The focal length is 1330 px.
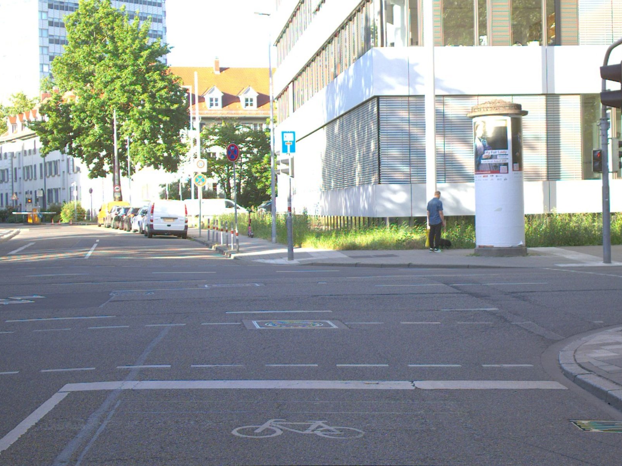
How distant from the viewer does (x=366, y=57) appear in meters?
54.2

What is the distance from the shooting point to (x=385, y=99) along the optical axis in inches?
1892

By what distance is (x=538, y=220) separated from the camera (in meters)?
41.8

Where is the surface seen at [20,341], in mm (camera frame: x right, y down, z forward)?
(-3395, 1264, 15614)

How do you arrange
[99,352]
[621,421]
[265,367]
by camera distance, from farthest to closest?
[99,352], [265,367], [621,421]

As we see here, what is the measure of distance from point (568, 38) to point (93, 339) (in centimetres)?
3545

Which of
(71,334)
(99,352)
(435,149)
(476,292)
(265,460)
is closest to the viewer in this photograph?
(265,460)

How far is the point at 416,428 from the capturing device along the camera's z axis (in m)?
9.40

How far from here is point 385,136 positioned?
48169 mm

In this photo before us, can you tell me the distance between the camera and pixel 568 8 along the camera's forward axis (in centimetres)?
4756

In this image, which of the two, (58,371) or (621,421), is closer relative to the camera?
(621,421)

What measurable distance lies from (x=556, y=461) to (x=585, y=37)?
41005mm

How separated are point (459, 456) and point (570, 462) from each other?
688 mm

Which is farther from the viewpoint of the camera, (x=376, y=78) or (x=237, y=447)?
(x=376, y=78)

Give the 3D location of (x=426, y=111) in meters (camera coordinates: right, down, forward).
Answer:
(4.10, -4.29, 47.11)

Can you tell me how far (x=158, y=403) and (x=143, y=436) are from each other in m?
1.55

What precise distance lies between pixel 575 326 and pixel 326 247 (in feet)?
85.1

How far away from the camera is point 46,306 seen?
2052cm

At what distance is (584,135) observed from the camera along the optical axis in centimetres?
4765

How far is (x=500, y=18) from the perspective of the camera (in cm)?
5216

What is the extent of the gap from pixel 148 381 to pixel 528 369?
3667 mm

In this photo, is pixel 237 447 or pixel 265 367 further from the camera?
pixel 265 367

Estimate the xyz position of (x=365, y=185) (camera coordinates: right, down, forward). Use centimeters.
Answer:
(221, -191, 5426)
